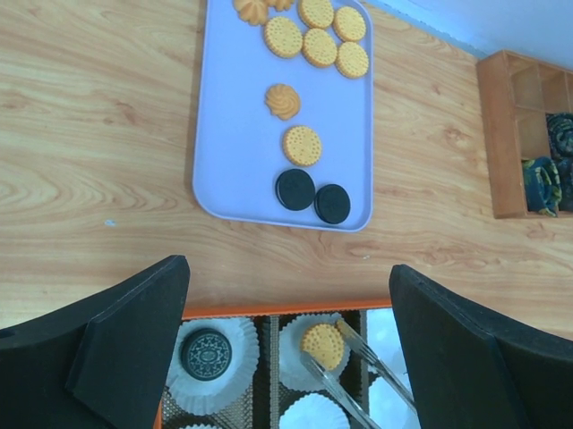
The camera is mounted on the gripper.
Distance the end effector must still advance to come level with the lavender tray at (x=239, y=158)?
Options: 22.9 centimetres | 98.7 centimetres | 47.6 centimetres | 11.1 centimetres
22.9 centimetres
Distance the end effector must still advance to come level with the golden cookie at (x=284, y=39)?
Options: 10.7 centimetres | 36.2 centimetres | 19.7 centimetres
36.2 centimetres
Do I correct left or right to get aligned with the lavender tray?
Options: right | left
left
L/R offset to the golden cookie at (x=284, y=39) from the tips in cm?
1.0 centimetres to the left.
